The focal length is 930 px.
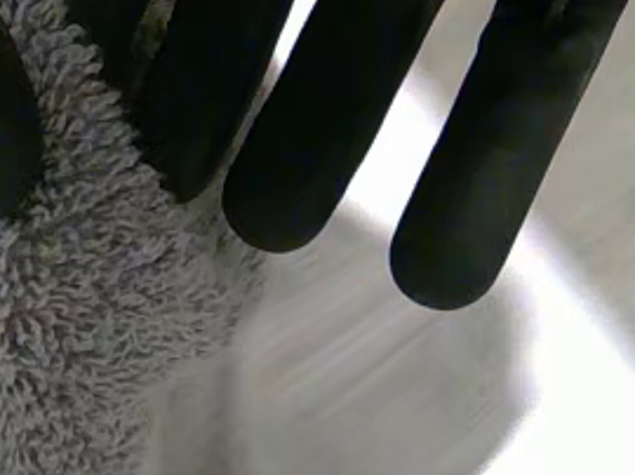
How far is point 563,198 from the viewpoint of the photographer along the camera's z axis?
631 millimetres

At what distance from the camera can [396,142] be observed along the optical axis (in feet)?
1.813

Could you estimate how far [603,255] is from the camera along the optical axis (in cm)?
62.4

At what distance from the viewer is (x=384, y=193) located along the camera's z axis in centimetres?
49.2

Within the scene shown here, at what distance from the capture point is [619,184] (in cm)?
61.7

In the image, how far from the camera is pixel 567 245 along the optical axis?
2.076 feet
